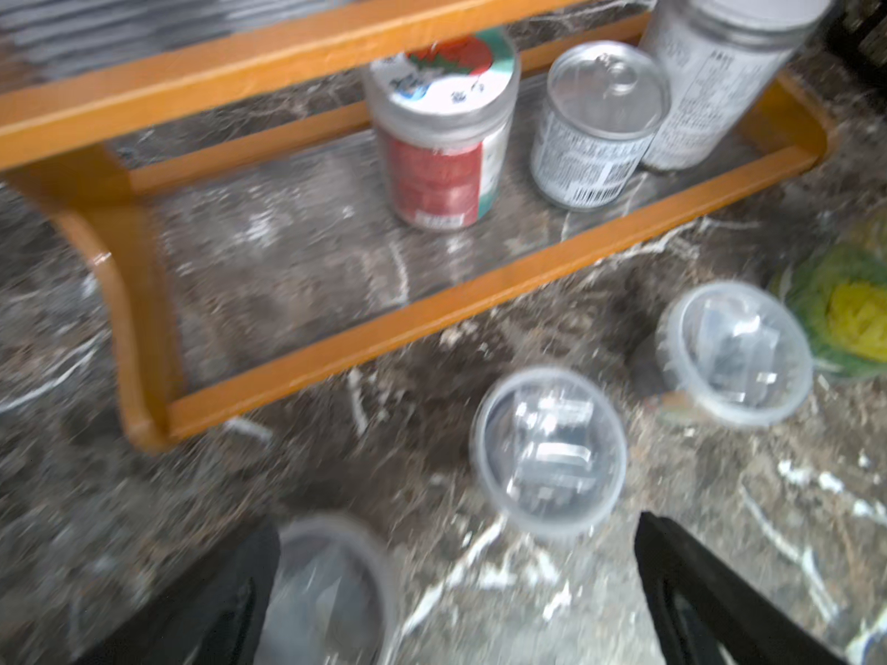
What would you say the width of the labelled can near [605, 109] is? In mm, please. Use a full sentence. The true width of the labelled can near [605, 109] is 67 millimetres.
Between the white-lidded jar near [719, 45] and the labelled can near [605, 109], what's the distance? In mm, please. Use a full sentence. Taking depth into account, the white-lidded jar near [719, 45] and the labelled can near [605, 109] are 62 millimetres apart.
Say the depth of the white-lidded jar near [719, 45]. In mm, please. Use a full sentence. By my estimate, the white-lidded jar near [719, 45] is 202 millimetres from the camera.
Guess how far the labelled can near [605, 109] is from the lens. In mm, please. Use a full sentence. The camera is separated from the labelled can near [605, 109] by 221 millimetres.
